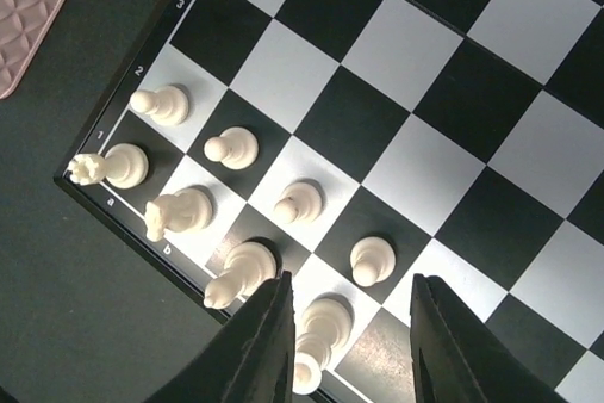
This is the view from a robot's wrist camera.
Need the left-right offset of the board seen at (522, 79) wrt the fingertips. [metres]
Maybe 0.058m right.
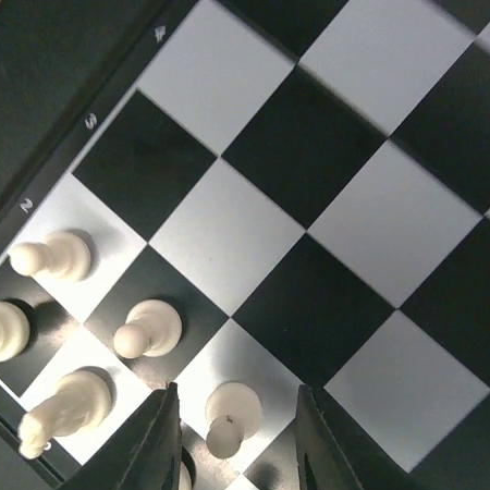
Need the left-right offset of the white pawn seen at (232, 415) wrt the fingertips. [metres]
Maybe 0.001m left.
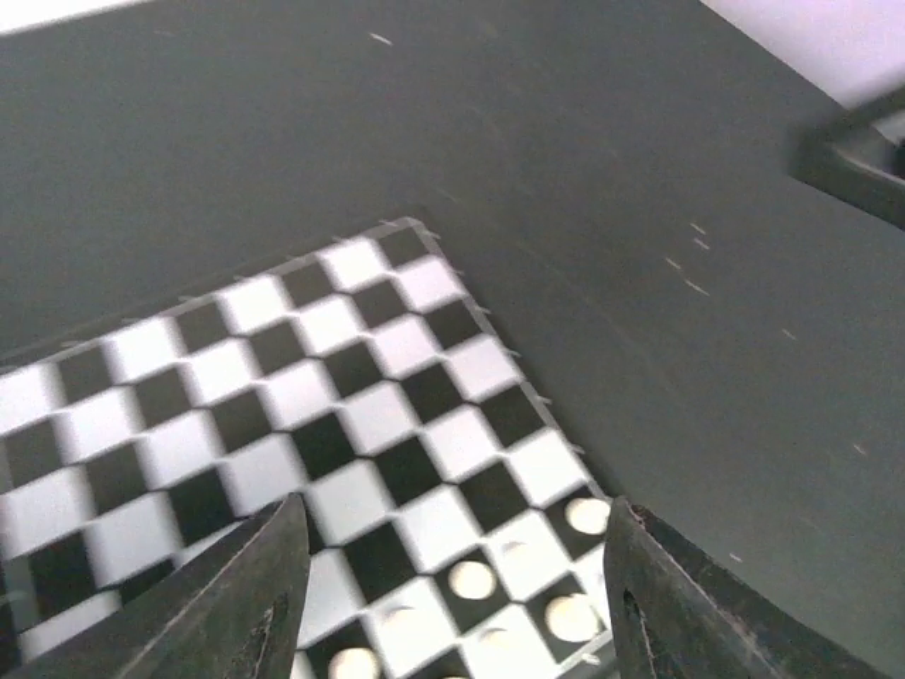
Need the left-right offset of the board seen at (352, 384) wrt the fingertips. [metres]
Maybe 0.058m left.
